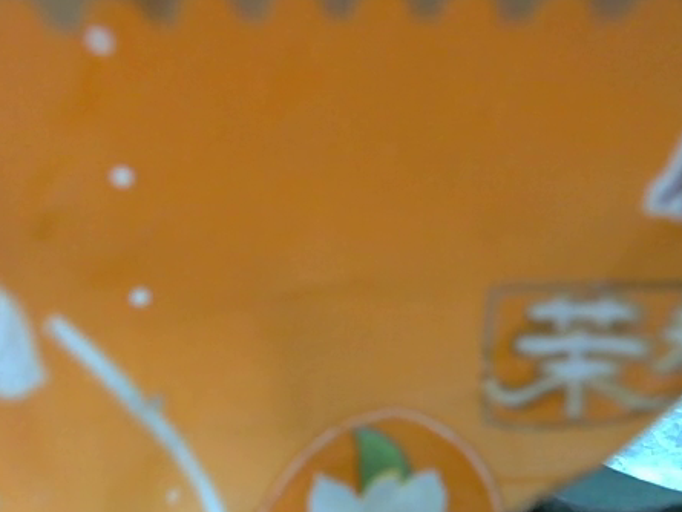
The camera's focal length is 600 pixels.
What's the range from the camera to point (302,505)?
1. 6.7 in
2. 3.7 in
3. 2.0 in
3. 2.0 in
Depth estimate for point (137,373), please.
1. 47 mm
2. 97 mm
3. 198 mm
1. 47 mm
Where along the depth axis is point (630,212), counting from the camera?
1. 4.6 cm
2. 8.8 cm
1. 4.6 cm
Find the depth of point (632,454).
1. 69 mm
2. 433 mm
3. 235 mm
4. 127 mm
3. 235 mm
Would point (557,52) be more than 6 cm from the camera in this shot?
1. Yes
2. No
2. No
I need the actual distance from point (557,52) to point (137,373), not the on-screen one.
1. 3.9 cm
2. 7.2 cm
1. 3.9 cm
